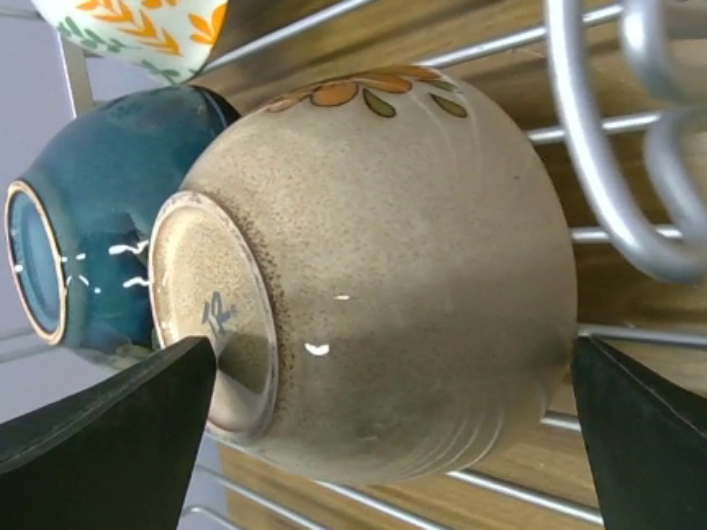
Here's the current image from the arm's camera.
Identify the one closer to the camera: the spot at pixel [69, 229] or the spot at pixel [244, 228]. the spot at pixel [244, 228]
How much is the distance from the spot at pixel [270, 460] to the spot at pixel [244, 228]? approx. 56mm
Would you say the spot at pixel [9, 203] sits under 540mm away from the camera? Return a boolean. true
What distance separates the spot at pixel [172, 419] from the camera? approx. 131mm
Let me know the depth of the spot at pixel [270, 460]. approx. 151mm
